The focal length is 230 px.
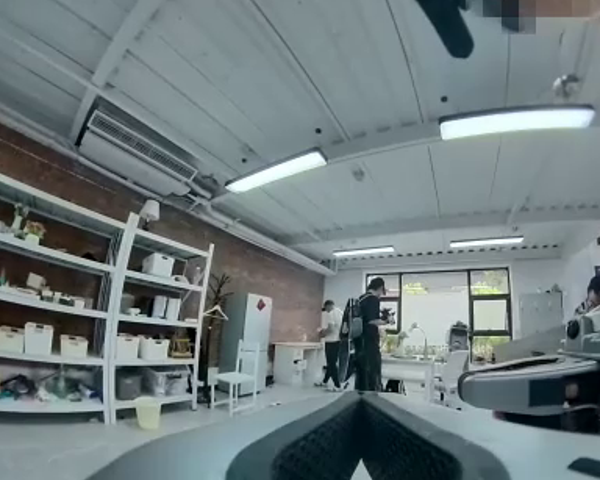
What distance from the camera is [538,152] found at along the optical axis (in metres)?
1.60

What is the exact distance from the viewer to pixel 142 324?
2608 mm

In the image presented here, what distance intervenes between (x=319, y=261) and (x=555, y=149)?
205.51 inches

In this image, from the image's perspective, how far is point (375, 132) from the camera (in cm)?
209.8

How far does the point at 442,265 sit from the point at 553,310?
252.2 centimetres

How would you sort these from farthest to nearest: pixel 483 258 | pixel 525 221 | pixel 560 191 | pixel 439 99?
1. pixel 483 258
2. pixel 525 221
3. pixel 560 191
4. pixel 439 99

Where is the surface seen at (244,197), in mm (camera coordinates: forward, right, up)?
(3666, -837, 639)

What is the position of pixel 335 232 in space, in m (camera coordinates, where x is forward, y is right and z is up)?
(4.279, 0.627, 0.150)

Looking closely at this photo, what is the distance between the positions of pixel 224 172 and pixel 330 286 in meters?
4.05

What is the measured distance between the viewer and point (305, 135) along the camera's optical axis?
2.32 m

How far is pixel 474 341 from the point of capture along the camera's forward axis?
3825 millimetres

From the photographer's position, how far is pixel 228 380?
2410 mm

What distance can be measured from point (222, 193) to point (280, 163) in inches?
55.39

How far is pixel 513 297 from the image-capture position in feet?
11.53

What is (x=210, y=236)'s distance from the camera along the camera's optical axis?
370.7 cm

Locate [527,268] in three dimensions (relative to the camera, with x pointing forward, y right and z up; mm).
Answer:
(3509, 4688, -418)

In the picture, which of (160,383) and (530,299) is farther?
(530,299)

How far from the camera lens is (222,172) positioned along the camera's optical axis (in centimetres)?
293.4

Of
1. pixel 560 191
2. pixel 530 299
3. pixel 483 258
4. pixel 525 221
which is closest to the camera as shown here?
pixel 560 191

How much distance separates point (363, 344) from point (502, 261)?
4.11m

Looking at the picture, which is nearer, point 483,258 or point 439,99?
point 439,99

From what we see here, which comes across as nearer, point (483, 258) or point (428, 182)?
point (428, 182)

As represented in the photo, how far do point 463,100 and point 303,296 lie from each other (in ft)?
15.60
